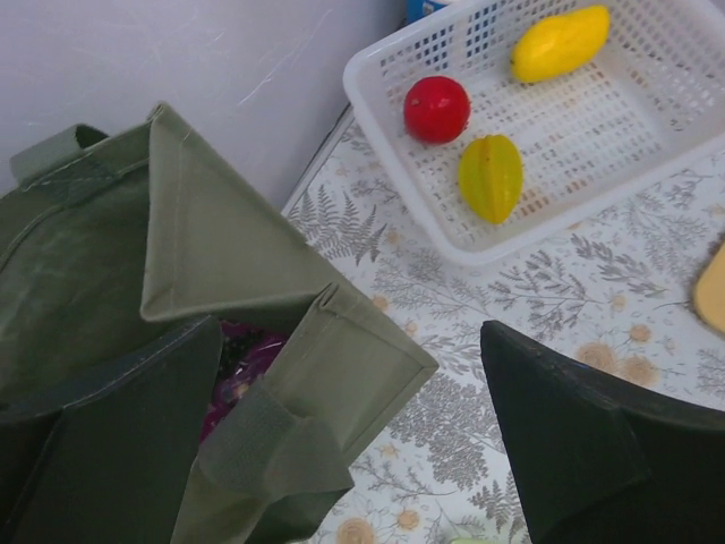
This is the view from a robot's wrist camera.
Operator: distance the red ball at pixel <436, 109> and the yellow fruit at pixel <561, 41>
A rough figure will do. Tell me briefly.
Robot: About 16 centimetres, straight-line.
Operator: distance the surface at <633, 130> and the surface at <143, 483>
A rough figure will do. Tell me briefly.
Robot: About 59 centimetres, straight-line.
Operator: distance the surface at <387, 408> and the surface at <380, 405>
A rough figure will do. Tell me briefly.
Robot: About 3 centimetres, straight-line.
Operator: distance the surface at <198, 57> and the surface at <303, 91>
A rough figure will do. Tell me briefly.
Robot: About 16 centimetres, straight-line.
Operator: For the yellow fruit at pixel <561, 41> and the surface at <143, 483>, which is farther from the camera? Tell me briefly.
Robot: Looks like the yellow fruit at pixel <561, 41>.
